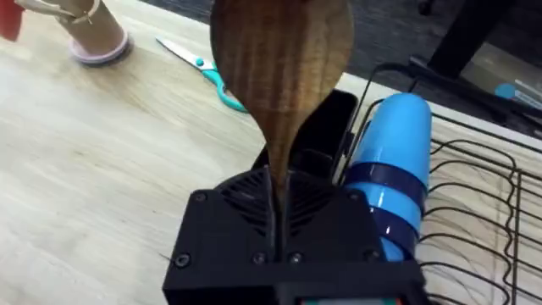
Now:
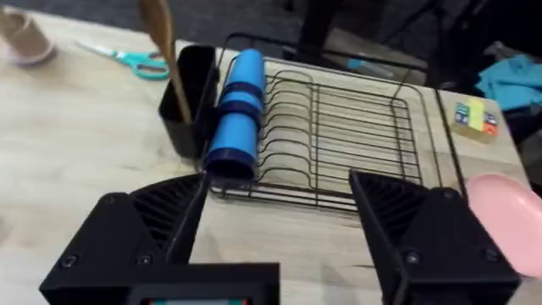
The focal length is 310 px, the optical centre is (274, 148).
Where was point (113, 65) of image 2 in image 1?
[194, 77]
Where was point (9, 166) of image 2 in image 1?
[20, 213]
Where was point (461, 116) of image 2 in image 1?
out of view
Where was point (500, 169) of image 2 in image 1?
out of view
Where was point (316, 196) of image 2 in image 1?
out of view
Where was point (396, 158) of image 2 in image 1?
out of view
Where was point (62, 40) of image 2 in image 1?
[143, 33]
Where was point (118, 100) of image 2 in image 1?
[187, 134]
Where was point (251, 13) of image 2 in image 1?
[377, 13]
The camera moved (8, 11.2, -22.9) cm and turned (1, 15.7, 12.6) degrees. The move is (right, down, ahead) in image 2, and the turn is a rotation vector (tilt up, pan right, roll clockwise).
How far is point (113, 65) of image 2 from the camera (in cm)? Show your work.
Same point in image 1: (194, 77)
Lens distortion: small
Without the rotation = (194, 77) rotated by (-1, -15.7, -12.6) degrees = (79, 106)
Shift in y = 106 - 65 = 41 px
Pixels from centre = 106 - 148 = -42 px
Depth = (focal length * move down - pixels from centre * move ahead) / shift = (310 * 11.2 - (-42) * (-22.9)) / 41 = (3472 - 961.8) / 41 = 2510.2 / 41 = 61.2 cm
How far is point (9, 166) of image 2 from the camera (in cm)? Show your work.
Same point in image 1: (20, 213)
Lens distortion: small
Without the rotation = (20, 213) rotated by (-1, -15.7, -12.6) degrees = (-139, 326)
Shift in y = 326 - 166 = 160 px
Pixels from centre = 326 - 148 = 178 px
Depth = (focal length * move down - pixels from centre * move ahead) / shift = (310 * 11.2 - 178 * (-22.9)) / 160 = (3472 - (-4076.2)) / 160 = 7548.2 / 160 = 47.2 cm
